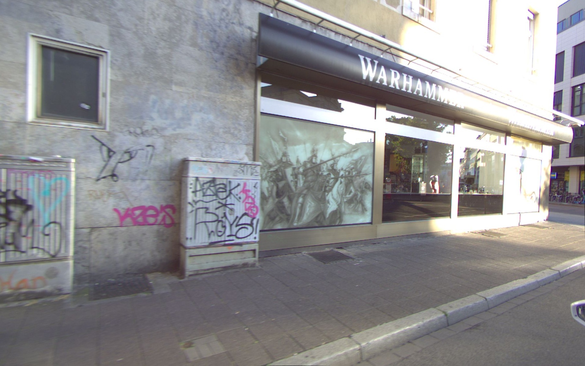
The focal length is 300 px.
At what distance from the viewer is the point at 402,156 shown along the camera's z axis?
1587cm

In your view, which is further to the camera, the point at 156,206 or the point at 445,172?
the point at 445,172

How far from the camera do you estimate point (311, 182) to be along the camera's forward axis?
5753 mm

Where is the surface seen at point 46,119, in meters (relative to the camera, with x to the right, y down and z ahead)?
(-2.91, -0.74, 3.53)

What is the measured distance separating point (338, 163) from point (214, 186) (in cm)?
274

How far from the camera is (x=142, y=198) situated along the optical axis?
4132 mm

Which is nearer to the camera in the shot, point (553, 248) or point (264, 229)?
point (264, 229)

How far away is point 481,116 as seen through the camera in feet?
26.6

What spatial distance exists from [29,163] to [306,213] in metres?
3.99

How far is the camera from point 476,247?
671 cm

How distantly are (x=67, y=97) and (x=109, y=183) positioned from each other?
3.68 ft

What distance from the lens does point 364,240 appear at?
6.52m

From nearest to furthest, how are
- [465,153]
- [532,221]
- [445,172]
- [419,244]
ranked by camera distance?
[419,244] < [445,172] < [532,221] < [465,153]

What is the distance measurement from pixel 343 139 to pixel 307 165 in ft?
3.26

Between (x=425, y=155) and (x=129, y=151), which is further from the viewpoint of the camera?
(x=425, y=155)

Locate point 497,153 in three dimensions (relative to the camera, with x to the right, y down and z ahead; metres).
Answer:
(6.85, -1.03, 10.14)

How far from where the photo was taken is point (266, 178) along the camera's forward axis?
5.18 m

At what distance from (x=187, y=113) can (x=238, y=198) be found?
141 centimetres

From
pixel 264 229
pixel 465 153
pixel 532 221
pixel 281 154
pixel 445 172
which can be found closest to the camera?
pixel 264 229

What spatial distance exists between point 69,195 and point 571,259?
28.8ft

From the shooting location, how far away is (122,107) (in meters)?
3.94

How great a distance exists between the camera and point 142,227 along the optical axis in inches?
163

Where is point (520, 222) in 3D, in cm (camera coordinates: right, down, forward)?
(819, 129, 1089)
